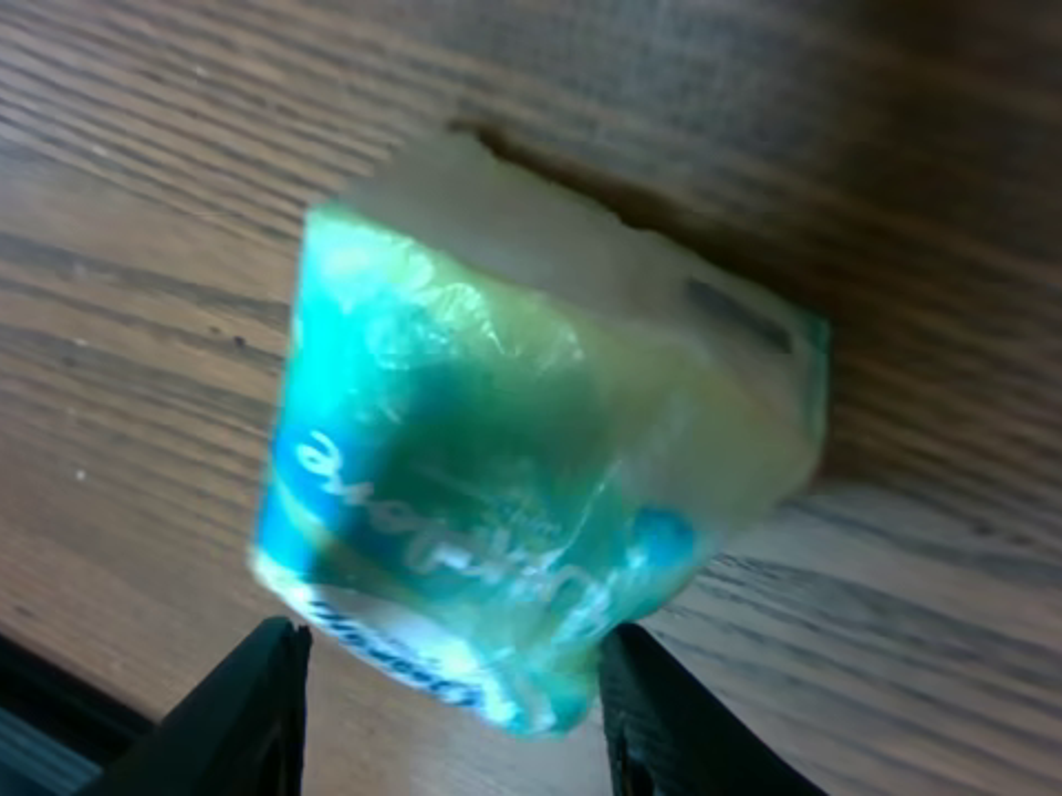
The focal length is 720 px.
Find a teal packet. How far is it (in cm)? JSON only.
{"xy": [552, 419], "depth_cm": 6.2}
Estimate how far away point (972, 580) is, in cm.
8.9
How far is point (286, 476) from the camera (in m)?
0.074
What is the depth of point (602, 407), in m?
0.061
